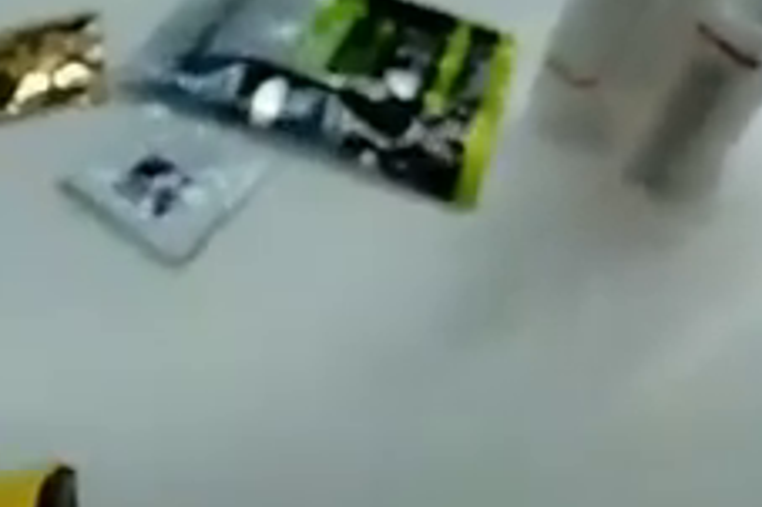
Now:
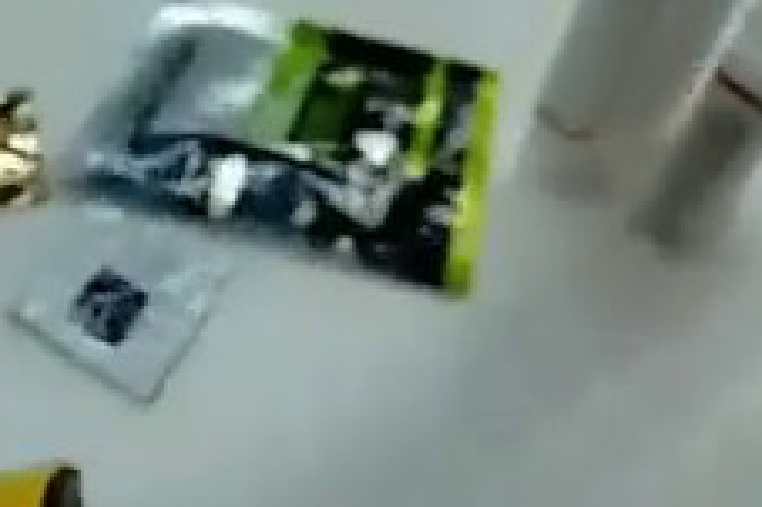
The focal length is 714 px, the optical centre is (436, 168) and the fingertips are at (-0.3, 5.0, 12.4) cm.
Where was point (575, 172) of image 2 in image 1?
[580, 119]
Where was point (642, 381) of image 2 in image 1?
[630, 300]
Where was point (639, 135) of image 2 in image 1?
[637, 88]
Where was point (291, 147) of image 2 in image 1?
[328, 76]
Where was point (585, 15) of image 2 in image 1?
out of view
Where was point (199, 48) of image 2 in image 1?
out of view
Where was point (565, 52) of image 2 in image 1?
[571, 9]
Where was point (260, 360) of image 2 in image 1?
[287, 243]
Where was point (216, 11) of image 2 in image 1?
out of view
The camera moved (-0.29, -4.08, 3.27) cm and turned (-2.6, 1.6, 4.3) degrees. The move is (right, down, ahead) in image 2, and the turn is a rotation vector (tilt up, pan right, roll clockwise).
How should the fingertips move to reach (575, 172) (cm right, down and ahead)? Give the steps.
Same point in image 1: (580, 119)
Lens distortion: small
With the camera's turn undone = (580, 119) rotated by (2.6, -1.6, -4.3) degrees = (555, 77)
Disparity in y = 77 - 172 = -95 px
Pixels from centre = 77 - 168 = -91 px
Depth = (focal length * move down - pixels from centre * move ahead) / disparity = (714 * (-4.08) - (-91) * 3.27) / (-95) = (-2913.12 - (-297.57)) / (-95) = -2615.55 / (-95) = 27.5 cm
Right of the camera = (x - centre x) * depth / focal length = (575 - 436) * 27.5 / 714 = 5.4 cm
Down from the camera = (y - centre y) * depth / focal length = (172 - 168) * 27.5 / 714 = 0.2 cm
From the fingertips = (right, down, depth) - fingertips = (5.4, 0.2, 27.5) - (-0.3, 5.0, 12.4) = (5.7, -4.8, 15.1) cm
Between the fingers? no
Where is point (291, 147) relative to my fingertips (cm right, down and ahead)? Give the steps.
Same point in image 1: (328, 76)
Lens distortion: small
With the camera's turn undone = (328, 76) rotated by (2.6, -1.6, -4.3) degrees = (299, 52)
Disparity in y = 52 - 147 = -95 px
Pixels from centre = 52 - 168 = -116 px
Depth = (focal length * move down - pixels from centre * move ahead) / disparity = (714 * (-4.08) - (-116) * 3.27) / (-95) = (-2913.12 - (-379.32)) / (-95) = -2533.8 / (-95) = 26.7 cm
Right of the camera = (x - centre x) * depth / focal length = (291 - 436) * 26.7 / 714 = -5.4 cm
Down from the camera = (y - centre y) * depth / focal length = (147 - 168) * 26.7 / 714 = -0.8 cm
From the fingertips = (right, down, depth) - fingertips = (-5.4, -0.8, 26.7) - (-0.3, 5.0, 12.4) = (-5.1, -5.8, 14.3) cm
Between the fingers? no
